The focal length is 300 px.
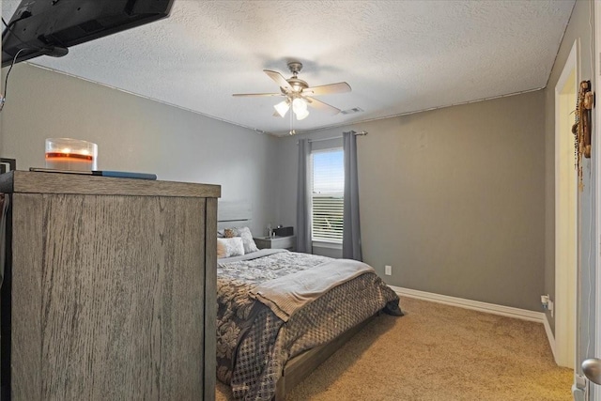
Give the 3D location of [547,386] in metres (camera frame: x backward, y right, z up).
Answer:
(-2.09, 1.75, -1.32)

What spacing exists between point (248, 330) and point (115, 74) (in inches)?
108

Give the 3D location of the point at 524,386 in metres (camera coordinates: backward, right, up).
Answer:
(-2.09, 1.59, -1.32)

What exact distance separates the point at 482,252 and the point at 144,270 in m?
3.84

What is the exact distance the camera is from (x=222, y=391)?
2.05m

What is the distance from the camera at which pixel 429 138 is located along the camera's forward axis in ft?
12.8

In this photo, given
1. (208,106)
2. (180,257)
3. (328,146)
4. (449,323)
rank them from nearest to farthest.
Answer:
(180,257) < (449,323) < (208,106) < (328,146)

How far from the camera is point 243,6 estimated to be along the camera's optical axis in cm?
193

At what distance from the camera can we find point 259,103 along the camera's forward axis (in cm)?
373

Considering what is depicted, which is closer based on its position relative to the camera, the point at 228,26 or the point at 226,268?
the point at 228,26

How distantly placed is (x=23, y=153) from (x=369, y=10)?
318 cm

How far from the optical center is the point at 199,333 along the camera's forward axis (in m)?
0.76

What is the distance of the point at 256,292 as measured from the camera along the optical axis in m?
2.17

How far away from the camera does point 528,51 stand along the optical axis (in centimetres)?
245

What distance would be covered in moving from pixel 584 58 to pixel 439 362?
228 cm

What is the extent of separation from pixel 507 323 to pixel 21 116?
5163 mm

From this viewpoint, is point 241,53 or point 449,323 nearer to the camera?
point 241,53

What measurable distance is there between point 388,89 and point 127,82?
2798 millimetres

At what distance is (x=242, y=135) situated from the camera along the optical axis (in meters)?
4.82

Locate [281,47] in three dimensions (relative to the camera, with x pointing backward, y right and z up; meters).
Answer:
(-2.41, -0.16, 1.25)

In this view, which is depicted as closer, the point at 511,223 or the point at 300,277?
the point at 300,277

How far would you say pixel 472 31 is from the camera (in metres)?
2.17

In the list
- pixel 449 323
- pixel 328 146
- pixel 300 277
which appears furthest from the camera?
pixel 328 146
